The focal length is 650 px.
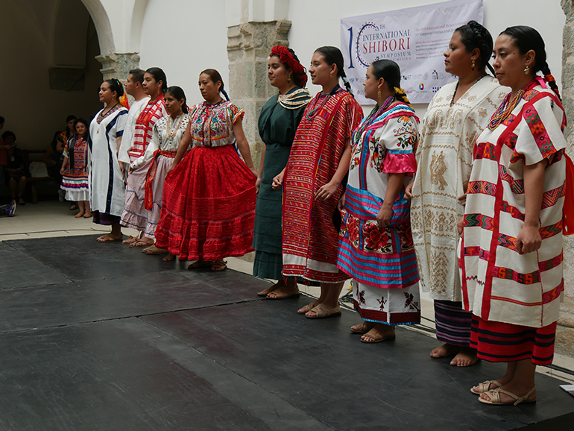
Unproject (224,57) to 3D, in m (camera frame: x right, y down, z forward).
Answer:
(-0.67, -1.67, 6.84)

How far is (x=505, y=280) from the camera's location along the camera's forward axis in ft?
7.99

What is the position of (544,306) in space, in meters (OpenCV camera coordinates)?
(0.96, 0.34, 2.41)

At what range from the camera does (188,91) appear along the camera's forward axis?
747 centimetres

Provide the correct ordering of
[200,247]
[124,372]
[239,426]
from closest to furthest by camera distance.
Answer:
1. [239,426]
2. [124,372]
3. [200,247]

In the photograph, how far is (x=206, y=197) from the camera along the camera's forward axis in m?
5.02

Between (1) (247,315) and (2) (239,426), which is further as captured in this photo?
(1) (247,315)

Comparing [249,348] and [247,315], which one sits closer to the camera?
[249,348]

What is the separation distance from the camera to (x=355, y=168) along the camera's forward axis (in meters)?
3.36

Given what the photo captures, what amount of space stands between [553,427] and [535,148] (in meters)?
1.07

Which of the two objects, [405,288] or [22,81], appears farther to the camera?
[22,81]

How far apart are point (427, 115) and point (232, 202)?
90.9 inches

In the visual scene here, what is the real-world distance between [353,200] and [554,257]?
3.88 ft

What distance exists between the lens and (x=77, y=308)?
13.0 feet

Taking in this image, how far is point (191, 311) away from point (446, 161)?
1853 millimetres

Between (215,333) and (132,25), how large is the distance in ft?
20.0

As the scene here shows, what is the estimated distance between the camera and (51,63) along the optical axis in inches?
461

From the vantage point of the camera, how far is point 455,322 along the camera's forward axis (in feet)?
9.83

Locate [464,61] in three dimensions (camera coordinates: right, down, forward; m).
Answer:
(0.79, -0.68, 2.87)

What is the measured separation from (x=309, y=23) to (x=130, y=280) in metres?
2.79

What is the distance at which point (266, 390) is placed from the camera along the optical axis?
2729 mm

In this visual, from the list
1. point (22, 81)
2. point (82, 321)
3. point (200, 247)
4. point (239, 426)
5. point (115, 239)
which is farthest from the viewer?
point (22, 81)

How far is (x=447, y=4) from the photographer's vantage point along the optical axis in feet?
14.5
